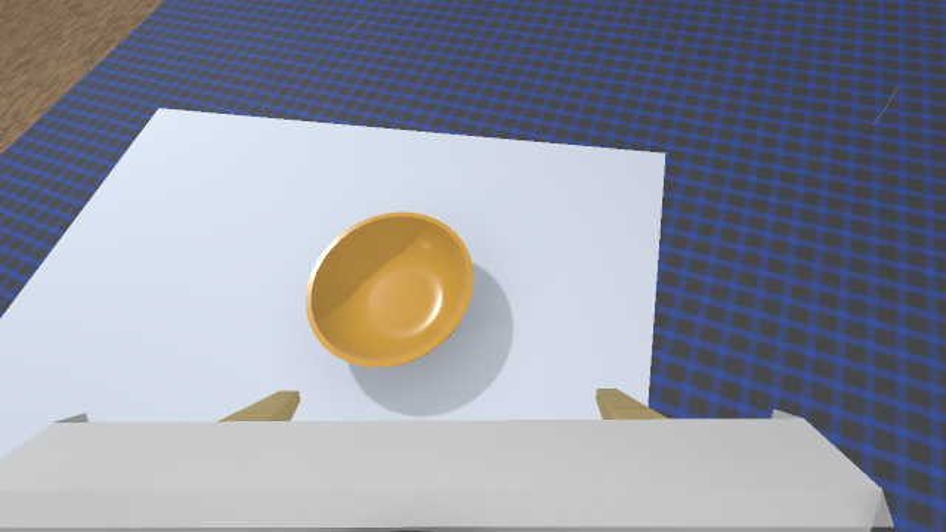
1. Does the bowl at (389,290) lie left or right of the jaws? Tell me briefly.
I'm going with left.
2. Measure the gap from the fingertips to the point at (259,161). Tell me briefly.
That's about 10.5 inches.
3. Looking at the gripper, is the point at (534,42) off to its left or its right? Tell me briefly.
Going by the photo, right.
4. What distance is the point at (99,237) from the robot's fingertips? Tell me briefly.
Estimated at 12.2 inches.
